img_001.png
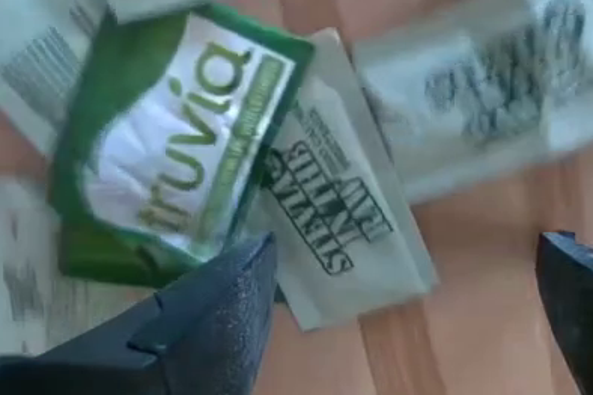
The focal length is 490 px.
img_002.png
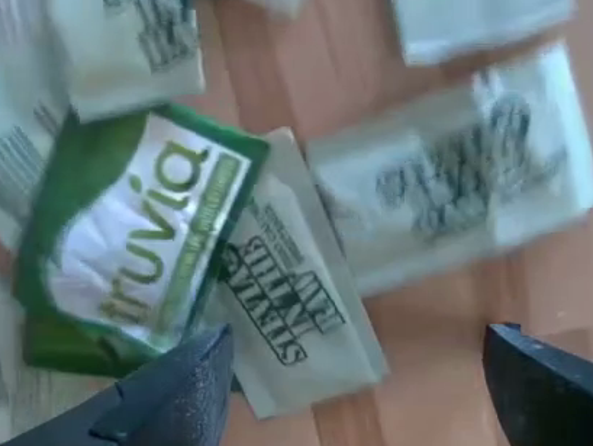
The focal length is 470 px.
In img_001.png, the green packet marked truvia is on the left.
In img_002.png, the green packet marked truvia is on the left.
